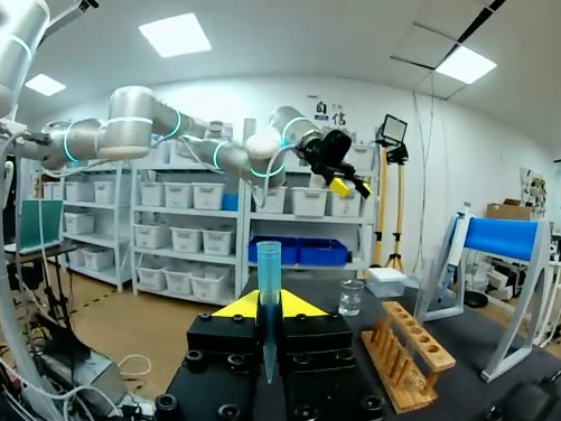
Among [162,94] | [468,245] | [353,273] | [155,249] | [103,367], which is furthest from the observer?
[162,94]

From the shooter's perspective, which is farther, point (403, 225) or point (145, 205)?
point (403, 225)

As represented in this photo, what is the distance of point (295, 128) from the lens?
2.010ft

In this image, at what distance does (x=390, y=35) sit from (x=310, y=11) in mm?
778

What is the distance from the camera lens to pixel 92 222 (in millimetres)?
2439

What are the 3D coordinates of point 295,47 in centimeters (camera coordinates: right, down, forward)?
(16.5, -166.0, 199.9)

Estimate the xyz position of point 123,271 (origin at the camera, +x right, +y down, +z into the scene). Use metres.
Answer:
(-1.808, 0.719, 2.240)

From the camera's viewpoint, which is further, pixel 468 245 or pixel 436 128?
pixel 436 128

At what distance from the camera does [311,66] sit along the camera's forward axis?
2.332 m

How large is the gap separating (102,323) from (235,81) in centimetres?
294.1

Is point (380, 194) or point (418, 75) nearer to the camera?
point (380, 194)

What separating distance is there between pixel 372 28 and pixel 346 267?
219.7 centimetres

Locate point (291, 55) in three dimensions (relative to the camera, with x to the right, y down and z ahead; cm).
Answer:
(13.6, -166.1, 214.5)

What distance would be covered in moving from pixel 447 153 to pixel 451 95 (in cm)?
84.8

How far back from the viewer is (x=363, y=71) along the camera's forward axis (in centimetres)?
228.4

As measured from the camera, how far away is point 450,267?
41.2 centimetres

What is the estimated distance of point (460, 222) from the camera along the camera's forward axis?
410mm

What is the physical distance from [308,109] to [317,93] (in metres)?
0.244

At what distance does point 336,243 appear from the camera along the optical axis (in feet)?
7.614

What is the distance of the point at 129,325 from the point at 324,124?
2.785 metres

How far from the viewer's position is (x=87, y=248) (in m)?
2.302

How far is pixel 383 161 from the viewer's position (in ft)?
6.237

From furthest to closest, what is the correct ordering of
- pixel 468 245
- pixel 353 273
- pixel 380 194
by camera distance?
pixel 353 273 → pixel 380 194 → pixel 468 245
